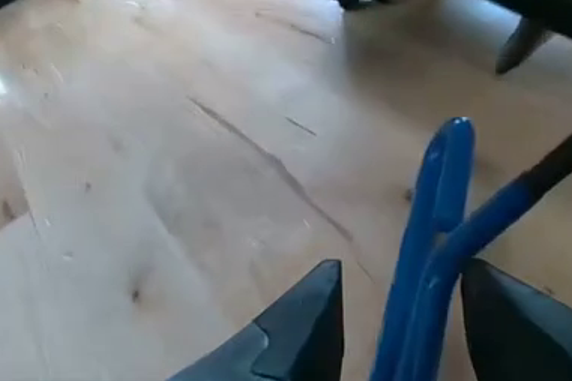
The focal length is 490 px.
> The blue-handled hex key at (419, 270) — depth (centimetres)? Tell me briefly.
Around 12.5 centimetres.
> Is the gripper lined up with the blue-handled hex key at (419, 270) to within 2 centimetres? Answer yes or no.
Yes.
